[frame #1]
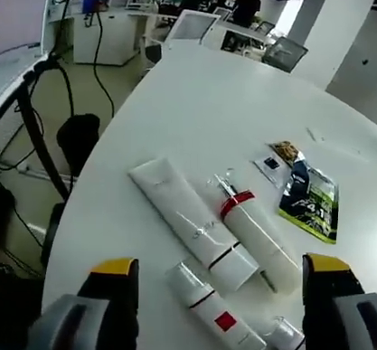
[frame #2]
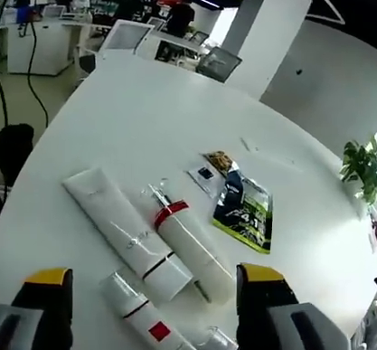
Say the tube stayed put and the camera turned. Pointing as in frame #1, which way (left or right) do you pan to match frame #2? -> right
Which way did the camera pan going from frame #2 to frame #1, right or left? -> left
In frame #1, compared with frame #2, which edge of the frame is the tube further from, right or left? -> left
